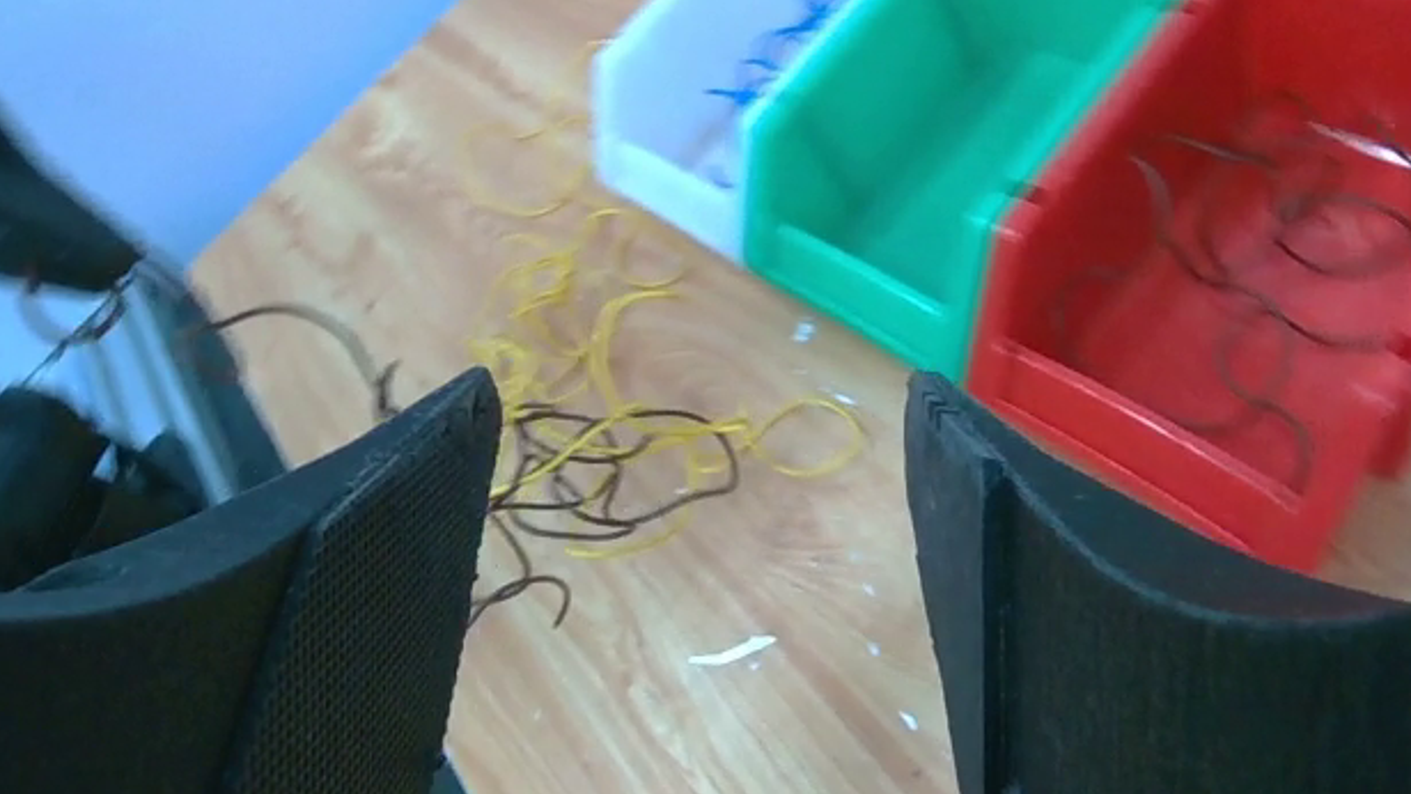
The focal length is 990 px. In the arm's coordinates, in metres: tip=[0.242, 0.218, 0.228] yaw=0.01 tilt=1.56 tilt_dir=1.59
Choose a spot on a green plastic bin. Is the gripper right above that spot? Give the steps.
Green plastic bin: pixel (937, 97)
Where the gripper would land: (1021, 740)
Gap right in the image ≈ 0.013 m (as if seen from straight overhead; perspective puts the point's pixel left of the landing spot)
Gap up in the image ≈ 0.268 m
Image right, in the arm's axes = (cos(yaw), sin(yaw)) = (cos(0.01), sin(0.01)) = (1.000, 0.010)
Image up, in the arm's axes = (-sin(yaw), cos(yaw)) = (-0.010, 1.000)
Move = gap right × image right + gap up × image up = 0.013 × (1.000, 0.010) + 0.268 × (-0.010, 1.000) = (0.010, 0.268) m
New position = tip + move = (0.242, 0.218) + (0.010, 0.268) = (0.252, 0.486) m
Length of the move = √(0.010² + 0.268²) = 0.268 m
Lined up (within 0.02 m)? 0.268 ≥ 0.02, so no
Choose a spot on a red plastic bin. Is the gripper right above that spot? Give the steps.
Red plastic bin: pixel (1350, 120)
Where the gripper would land: (1021, 740)
Gap right in the image ≈ 0.158 m
Gap up in the image ≈ 0.186 m
Image right, in the arm's axes = (cos(yaw), sin(yaw)) = (cos(0.01), sin(0.01)) = (1.000, 0.010)
Image up, in the arm's axes = (-sin(yaw), cos(yaw)) = (-0.010, 1.000)
Move = gap right × image right + gap up × image up = 0.158 × (1.000, 0.010) + 0.186 × (-0.010, 1.000) = (0.156, 0.188) m
New position = tip + move = (0.242, 0.218) + (0.156, 0.188) = (0.398, 0.406) m
Length of the move = √(0.156² + 0.188²) = 0.244 m
Lined up (within 0.02 m)? 0.244 ≥ 0.02, so no
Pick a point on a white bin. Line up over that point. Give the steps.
White bin: pixel (689, 74)
Where the gripper would land: (1021, 740)
Gap right in the image ≈ -0.106 m
Gap up in the image ≈ 0.320 m
Image right, in the arm's axes = (cos(yaw), sin(yaw)) = (cos(0.01), sin(0.01)) = (1.000, 0.010)
Image up, in the arm's axes = (-sin(yaw), cos(yaw)) = (-0.010, 1.000)
Move = gap right × image right + gap up × image up = -0.106 × (1.000, 0.010) + 0.320 × (-0.010, 1.000) = (-0.109, 0.319) m
New position = tip + move = (0.242, 0.218) + (-0.109, 0.319) = (0.133, 0.537) m
Length of the move = √((-0.109)² + 0.319²) = 0.337 m
Already lined up (within 0.02 m)? 0.337 ≥ 0.02, so no
